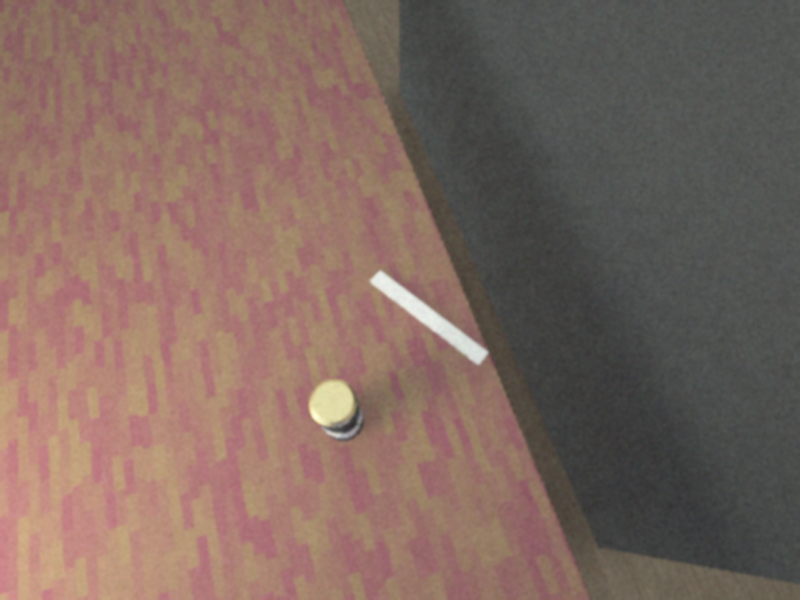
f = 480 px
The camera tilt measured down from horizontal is 66°.
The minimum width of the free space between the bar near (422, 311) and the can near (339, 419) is 15.6 cm.
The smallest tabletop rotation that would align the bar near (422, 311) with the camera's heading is 51°.
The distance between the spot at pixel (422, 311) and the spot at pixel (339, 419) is 24.3 cm.
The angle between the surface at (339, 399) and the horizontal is 0°.
